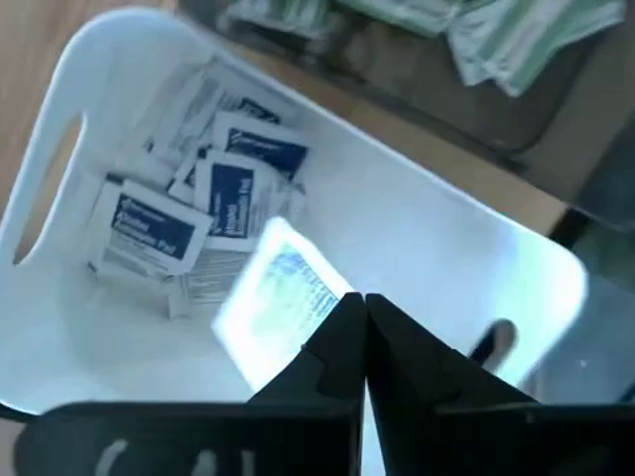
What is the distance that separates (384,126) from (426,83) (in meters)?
0.032

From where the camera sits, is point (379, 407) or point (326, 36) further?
point (326, 36)

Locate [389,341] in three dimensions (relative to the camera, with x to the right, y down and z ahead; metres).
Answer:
(0.013, 0.019, 0.079)

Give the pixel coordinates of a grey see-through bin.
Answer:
(484,79)

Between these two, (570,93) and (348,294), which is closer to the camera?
(348,294)

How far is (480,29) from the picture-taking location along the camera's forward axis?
217mm

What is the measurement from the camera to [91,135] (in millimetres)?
203

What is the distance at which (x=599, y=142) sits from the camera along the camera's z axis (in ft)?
0.848

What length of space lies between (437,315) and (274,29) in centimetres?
17.5

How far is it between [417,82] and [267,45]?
81 millimetres

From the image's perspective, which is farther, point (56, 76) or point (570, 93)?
point (570, 93)

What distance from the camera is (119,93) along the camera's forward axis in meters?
0.197

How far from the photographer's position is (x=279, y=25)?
0.673 ft

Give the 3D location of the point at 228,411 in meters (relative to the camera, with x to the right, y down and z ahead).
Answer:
(-0.007, 0.014, 0.035)

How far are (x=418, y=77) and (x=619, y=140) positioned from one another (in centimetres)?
14.1

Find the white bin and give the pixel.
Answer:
[54, 158]

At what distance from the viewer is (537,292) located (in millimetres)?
210

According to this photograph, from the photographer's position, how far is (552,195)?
0.870ft

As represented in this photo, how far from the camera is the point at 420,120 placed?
234mm
